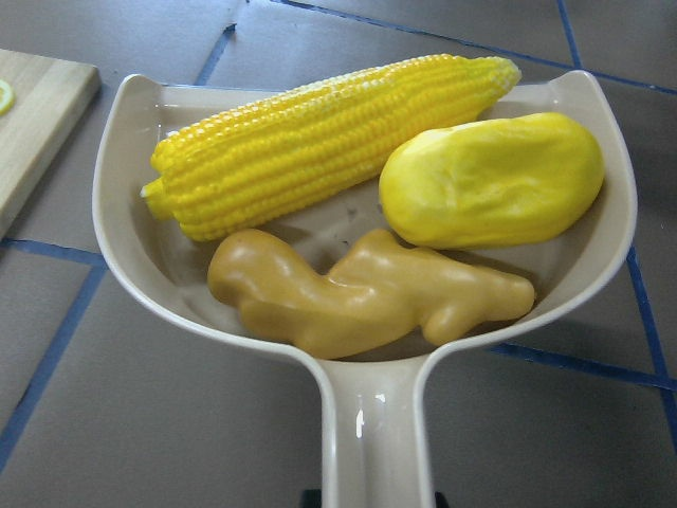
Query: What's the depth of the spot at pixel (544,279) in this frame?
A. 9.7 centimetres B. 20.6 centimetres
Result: B.
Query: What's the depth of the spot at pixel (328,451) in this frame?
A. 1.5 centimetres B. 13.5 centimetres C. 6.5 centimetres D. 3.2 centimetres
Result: B.
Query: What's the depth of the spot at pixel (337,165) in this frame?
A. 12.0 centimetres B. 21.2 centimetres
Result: B.
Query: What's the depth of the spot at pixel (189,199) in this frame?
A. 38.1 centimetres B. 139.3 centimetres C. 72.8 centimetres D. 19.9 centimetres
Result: D.
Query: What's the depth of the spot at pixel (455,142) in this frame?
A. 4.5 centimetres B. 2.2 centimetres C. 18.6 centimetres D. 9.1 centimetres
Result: C.
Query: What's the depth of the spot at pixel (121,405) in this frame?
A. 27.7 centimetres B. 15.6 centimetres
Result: A.
